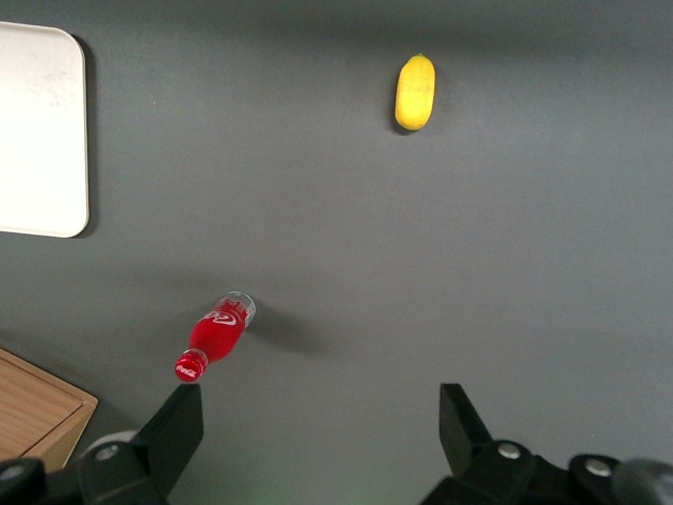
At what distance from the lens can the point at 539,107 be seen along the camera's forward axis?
1.758ft

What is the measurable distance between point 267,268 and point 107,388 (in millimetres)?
317

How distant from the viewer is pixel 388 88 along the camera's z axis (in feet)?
1.738

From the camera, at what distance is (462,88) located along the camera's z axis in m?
0.531

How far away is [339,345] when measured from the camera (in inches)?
23.69

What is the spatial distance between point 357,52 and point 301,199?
20.4 centimetres

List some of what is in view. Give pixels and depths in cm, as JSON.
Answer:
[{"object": "bottle", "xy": [216, 336], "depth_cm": 45.7}]

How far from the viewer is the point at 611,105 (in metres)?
0.537

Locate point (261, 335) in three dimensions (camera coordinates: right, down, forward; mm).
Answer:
(-118, 121, 598)

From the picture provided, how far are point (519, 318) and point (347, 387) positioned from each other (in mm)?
277

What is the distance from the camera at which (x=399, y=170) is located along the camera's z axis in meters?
0.551

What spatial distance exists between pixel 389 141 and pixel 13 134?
505 millimetres

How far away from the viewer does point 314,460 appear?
0.641m

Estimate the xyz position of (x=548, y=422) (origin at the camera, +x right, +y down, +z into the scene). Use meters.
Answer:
(0.325, 0.266, 0.630)

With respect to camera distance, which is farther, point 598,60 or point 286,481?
point 286,481

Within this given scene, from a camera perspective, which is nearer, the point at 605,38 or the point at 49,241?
the point at 605,38

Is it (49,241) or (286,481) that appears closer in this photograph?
(49,241)

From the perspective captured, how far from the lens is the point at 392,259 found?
0.576 metres
